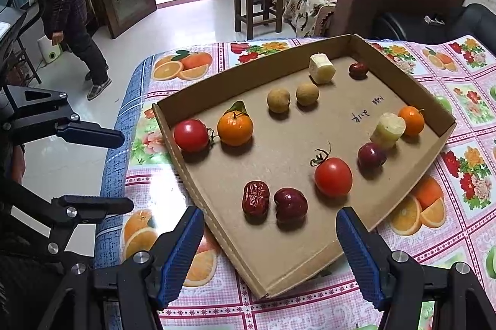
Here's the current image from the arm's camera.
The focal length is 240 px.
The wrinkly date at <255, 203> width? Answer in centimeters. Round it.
Around 2 centimeters, I'd say.
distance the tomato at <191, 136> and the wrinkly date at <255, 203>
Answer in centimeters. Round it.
That's roughly 8 centimeters.
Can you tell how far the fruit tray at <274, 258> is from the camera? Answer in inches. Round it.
Depth: 7 inches.
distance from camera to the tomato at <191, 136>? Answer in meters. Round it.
About 0.21 meters from the camera.
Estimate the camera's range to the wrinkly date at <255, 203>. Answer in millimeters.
Roughly 183 millimeters from the viewpoint.
